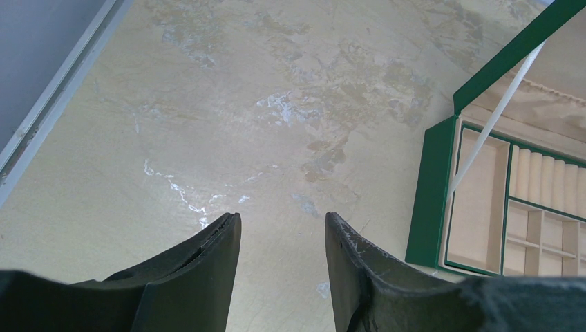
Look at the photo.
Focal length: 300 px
[INFO] fingertips to the green jewelry box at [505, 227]: 11 inches.
